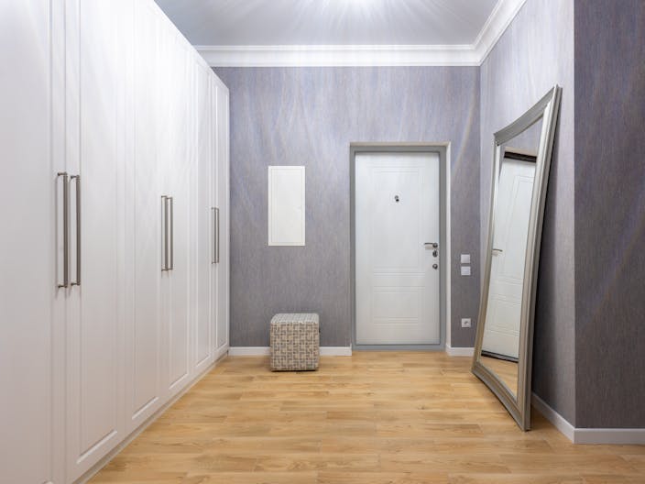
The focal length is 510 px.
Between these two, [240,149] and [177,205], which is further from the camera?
[240,149]

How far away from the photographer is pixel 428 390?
11.9 ft

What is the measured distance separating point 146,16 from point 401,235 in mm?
3008

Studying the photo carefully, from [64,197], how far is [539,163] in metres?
2.50

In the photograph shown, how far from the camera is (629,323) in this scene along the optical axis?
2645mm

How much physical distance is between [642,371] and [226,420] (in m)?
2.29

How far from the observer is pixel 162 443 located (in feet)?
8.75

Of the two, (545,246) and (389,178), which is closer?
(545,246)

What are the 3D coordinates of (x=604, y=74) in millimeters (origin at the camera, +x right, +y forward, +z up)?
(1461, 2653, 867)

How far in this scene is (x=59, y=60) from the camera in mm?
1957

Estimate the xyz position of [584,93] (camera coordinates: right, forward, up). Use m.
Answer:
(1.36, 2.66, 0.77)

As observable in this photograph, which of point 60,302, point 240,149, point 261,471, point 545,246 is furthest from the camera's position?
point 240,149

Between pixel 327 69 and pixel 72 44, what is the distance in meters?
2.94

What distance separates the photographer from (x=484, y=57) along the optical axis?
4.55 m

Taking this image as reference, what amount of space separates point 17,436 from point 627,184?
2938mm

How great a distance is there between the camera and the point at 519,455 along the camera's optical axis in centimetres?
254

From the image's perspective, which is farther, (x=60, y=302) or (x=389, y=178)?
(x=389, y=178)

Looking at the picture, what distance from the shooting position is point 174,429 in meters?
2.86

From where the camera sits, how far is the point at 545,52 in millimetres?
3063

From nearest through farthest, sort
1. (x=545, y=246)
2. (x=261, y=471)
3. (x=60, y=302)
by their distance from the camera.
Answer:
(x=60, y=302) → (x=261, y=471) → (x=545, y=246)

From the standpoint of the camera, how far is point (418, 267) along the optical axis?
4.93 metres

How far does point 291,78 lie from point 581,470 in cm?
376

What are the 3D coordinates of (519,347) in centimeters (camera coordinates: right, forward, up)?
(117, 304, -63)
